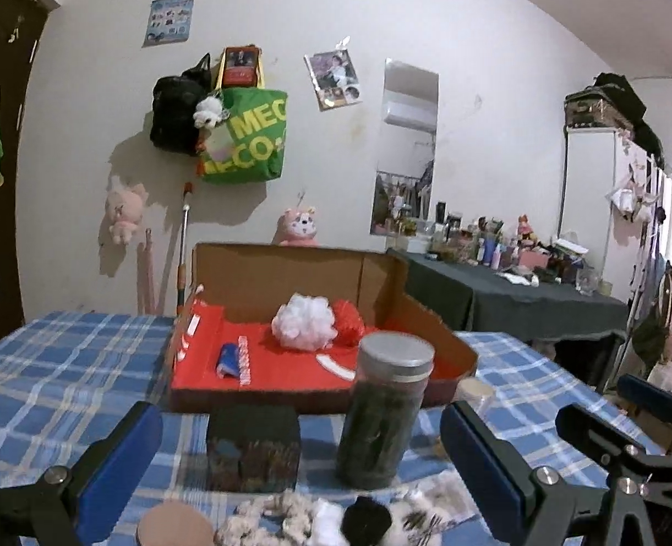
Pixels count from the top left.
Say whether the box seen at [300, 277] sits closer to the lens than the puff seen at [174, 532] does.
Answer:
no
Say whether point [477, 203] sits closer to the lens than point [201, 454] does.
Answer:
no
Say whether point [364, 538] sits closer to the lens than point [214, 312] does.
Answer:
yes
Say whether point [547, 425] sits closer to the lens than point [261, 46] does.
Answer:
yes
